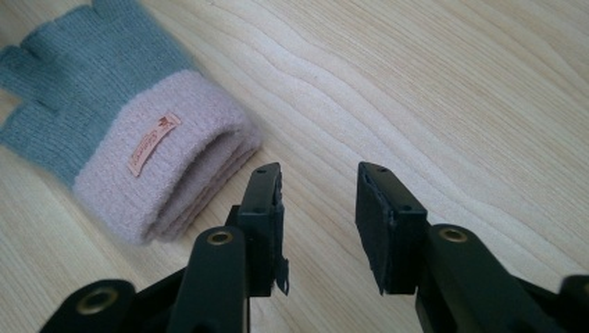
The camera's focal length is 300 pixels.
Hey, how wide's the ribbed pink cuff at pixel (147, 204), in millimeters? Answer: Somewhere near 81 millimeters.
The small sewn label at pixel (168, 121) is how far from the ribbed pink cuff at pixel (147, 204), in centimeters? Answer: approx 3.9 centimeters
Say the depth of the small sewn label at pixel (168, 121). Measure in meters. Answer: Estimated at 0.138 meters.
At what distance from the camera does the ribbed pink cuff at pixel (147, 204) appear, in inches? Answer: About 5.2 inches.
